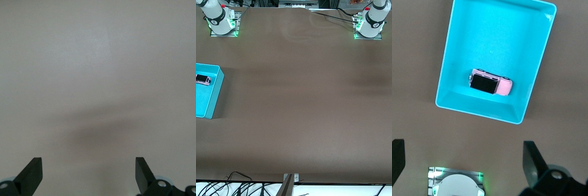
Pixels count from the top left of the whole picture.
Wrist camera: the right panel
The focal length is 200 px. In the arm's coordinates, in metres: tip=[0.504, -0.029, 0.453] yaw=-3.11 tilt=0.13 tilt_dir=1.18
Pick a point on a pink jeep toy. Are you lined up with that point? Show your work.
Pink jeep toy: at (490, 82)
Spot straight below the gripper: (481, 56)
Error right in the image ≈ 0.028 m
Error up in the image ≈ -0.068 m
Image right, in the arm's axes = (cos(yaw), sin(yaw)) = (cos(-3.11), sin(-3.11)) = (-1.000, -0.032)
Image up, in the arm's axes = (-sin(yaw), cos(yaw)) = (0.032, -1.000)
Move = error right * image right + error up * image up = 0.028 * (-1.000, -0.032) + (-0.068) * (0.032, -1.000) = (-0.030, 0.067) m
New position = tip + move = (0.504, -0.029) + (-0.030, 0.067) = (0.474, 0.038) m
Length of the move = sqrt((-0.030)^2 + 0.067^2) = 0.073 m
Lined up (within 0.02 m)? 0.073 >= 0.02, so no
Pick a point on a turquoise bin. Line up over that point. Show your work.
Turquoise bin: at (493, 34)
Spot straight below the gripper: (481, 56)
Error right in the image ≈ 0.036 m
Error up in the image ≈ 0.066 m
Image right, in the arm's axes = (cos(yaw), sin(yaw)) = (cos(-3.11), sin(-3.11)) = (-1.000, -0.032)
Image up, in the arm's axes = (-sin(yaw), cos(yaw)) = (0.032, -1.000)
Move = error right * image right + error up * image up = 0.036 * (-1.000, -0.032) + 0.066 * (0.032, -1.000) = (-0.034, -0.067) m
New position = tip + move = (0.504, -0.029) + (-0.034, -0.067) = (0.470, -0.096) m
Length of the move = sqrt((-0.034)^2 + (-0.067)^2) = 0.075 m
Lined up before the move (within 0.02 m)? 0.075 >= 0.02, so no
